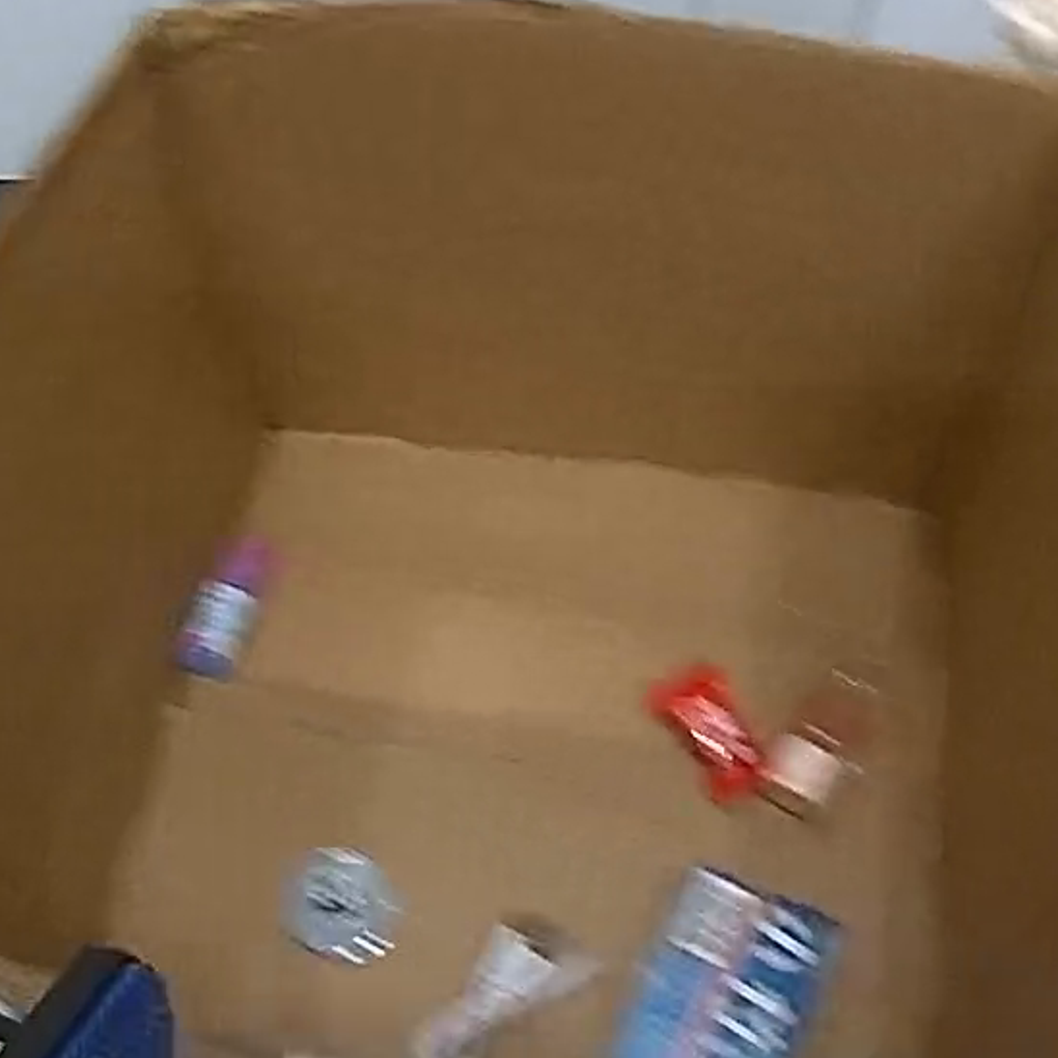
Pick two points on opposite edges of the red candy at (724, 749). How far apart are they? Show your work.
Actual size ≈ 4.6 cm
Edge pixels: (678, 679), (751, 790)
Size in the image = sqrt((751 - 678)^2 + (790 - 679)^2) = 133 px
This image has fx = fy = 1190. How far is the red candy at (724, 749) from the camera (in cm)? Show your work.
Depth = focal length * actual size / size in the image = 1190 * 4.6 / 133 = 41.2 cm
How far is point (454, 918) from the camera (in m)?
0.381
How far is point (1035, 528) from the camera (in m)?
0.334
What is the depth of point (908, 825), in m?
0.408
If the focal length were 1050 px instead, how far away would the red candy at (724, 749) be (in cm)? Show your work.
Depth = focal length * actual size / size in the image = 1050 * 4.6 / 133 = 36.3 cm
